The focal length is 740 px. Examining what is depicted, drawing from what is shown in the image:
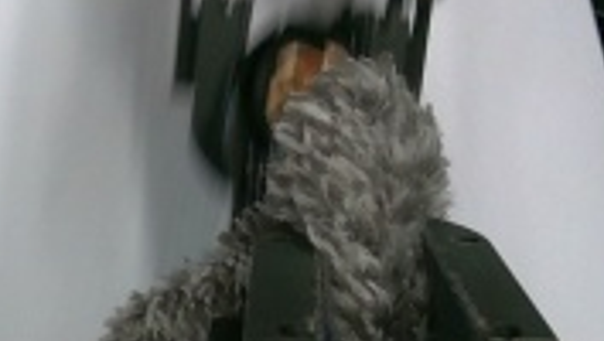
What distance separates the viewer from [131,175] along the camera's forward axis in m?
0.196

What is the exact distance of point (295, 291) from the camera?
8.4cm

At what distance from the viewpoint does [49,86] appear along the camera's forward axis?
205 millimetres

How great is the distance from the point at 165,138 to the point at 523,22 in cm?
11.6

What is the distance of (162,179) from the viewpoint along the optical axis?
0.197 meters

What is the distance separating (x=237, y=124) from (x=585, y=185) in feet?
0.370

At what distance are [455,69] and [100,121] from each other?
0.339 ft

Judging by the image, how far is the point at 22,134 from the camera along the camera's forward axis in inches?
7.80

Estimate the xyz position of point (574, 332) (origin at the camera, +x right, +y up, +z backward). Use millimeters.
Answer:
(71, -42, -190)

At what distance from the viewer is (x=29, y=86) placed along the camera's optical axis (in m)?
0.204

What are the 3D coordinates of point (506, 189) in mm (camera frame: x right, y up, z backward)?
(57, -6, -207)

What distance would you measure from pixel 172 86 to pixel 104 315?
0.067 meters

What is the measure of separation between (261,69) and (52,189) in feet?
0.253

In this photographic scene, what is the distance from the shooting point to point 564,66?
0.745ft

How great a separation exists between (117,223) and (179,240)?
0.016 meters

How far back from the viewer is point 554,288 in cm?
19.5

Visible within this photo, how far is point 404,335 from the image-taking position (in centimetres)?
9.3

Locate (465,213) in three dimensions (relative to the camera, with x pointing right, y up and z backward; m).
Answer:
(0.045, -0.012, -0.202)
